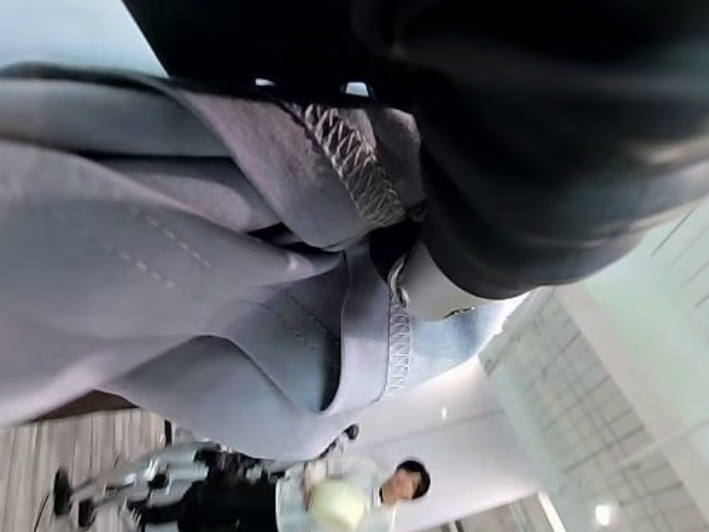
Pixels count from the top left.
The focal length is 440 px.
The distance from the camera to the point at <60, 172> is 86 millimetres.
When the point at <566, 221> and the point at <685, 50> are compared by camera distance, the farther is the point at <566, 221>.
In camera coordinates, the point at <434, 0> has a depth of 69 millimetres.
From where the picture was taken, the point at <519, 285> is about 91 millimetres away.
Seen from the camera, the point at <97, 164> lies at a depth of 89 millimetres.
The range from the camera to the point at <684, 137> is 62 millimetres.
A straight line from the point at <684, 137> to the point at <685, 50> would be 15 millimetres long.
